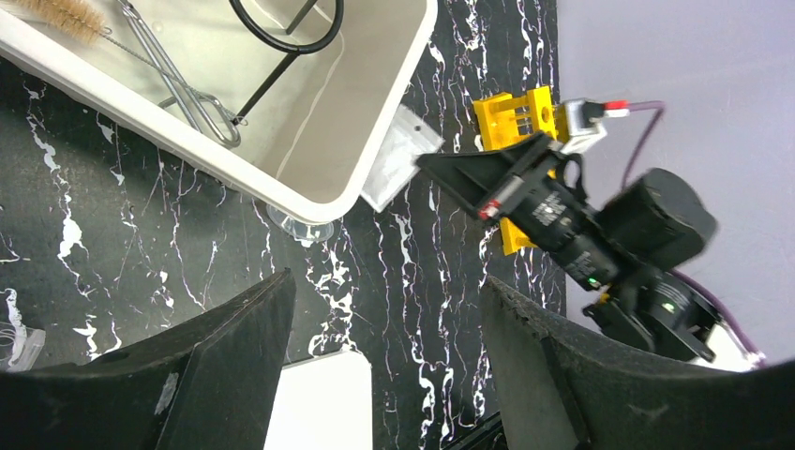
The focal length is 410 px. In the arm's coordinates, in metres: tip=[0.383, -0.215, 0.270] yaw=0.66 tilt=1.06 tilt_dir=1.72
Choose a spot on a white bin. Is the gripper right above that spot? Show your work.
White bin: at (299, 163)
Going straight down, the gripper lands at: (189, 246)
Gap right in the picture: about 0.064 m
Gap up in the picture: about 0.067 m
Picture right, in the arm's axes = (cos(yaw), sin(yaw)) = (cos(0.66), sin(0.66)) = (0.790, 0.613)
Picture up, in the arm's axes = (-sin(yaw), cos(yaw)) = (-0.613, 0.790)
Move = gap right * picture right + gap up * picture up = 0.064 * (0.790, 0.613) + 0.067 * (-0.613, 0.790) = (0.009, 0.092) m
Target = tip + move = (0.383, -0.215) + (0.009, 0.092) = (0.392, -0.123) m
Distance to move = sqrt(0.009^2 + 0.092^2) = 0.092 m
Lined up (within 0.02 m)? 0.092 >= 0.02, so no
